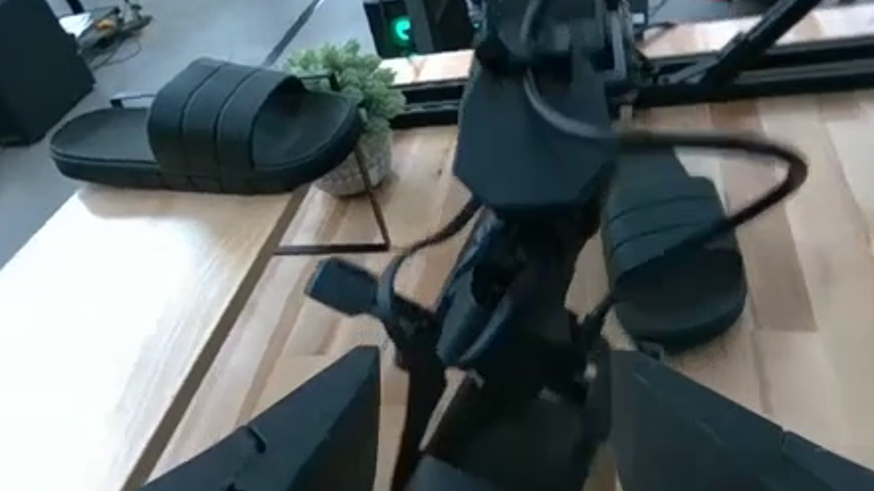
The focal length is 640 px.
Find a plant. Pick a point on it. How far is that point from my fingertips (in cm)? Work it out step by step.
Where the fingertips would meet: at (506, 381), depth ≈ 11.0 cm
Plant: at (365, 82), depth ≈ 62.2 cm
Forward = object depth − fingertip depth = 62.2 − 11.0 = 51.2 cm
Right of the fingertips ≈ -8.8 cm
Down from the fingertips ≈ -20.0 cm
Distance = √(forward² + right² + down²) = √(51.2² + (-8.8)² + (-20.0)²) = 55.7 cm
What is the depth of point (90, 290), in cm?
40.8
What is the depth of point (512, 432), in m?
0.276
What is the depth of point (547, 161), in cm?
25.7
